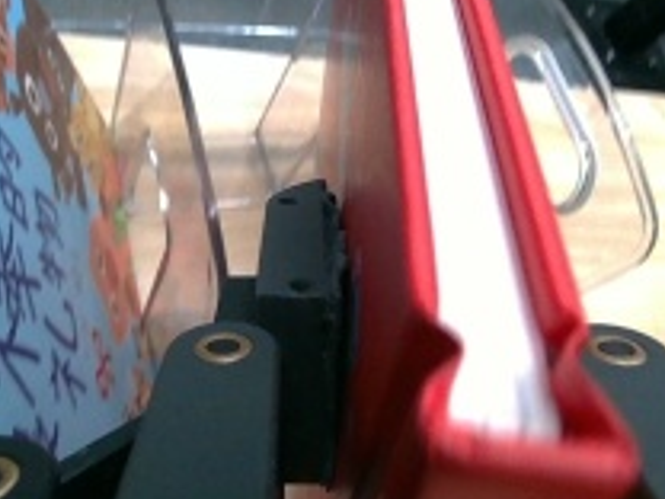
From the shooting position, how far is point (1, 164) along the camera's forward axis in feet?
0.550

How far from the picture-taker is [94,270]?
0.775ft

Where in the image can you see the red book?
(430, 167)

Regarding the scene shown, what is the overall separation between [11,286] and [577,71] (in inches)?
9.16

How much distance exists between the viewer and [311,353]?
0.085 metres

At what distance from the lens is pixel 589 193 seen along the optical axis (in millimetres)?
283

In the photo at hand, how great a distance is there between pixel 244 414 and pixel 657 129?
542 millimetres

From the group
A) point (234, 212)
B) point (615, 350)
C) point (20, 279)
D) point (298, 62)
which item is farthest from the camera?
point (234, 212)

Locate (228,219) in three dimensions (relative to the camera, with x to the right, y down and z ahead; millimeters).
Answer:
(-54, -16, 359)

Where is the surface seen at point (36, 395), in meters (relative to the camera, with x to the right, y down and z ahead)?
(-0.068, 0.033, 0.157)

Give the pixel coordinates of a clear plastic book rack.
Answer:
(589, 167)

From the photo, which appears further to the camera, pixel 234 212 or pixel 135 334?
pixel 234 212

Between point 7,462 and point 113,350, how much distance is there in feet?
0.600

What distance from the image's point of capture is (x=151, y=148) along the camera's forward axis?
10.86 inches

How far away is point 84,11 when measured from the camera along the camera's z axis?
0.870ft

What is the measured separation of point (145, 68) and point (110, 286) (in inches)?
3.50

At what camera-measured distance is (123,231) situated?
0.305 m

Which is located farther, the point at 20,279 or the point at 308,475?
the point at 20,279

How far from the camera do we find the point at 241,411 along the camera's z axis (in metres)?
0.066
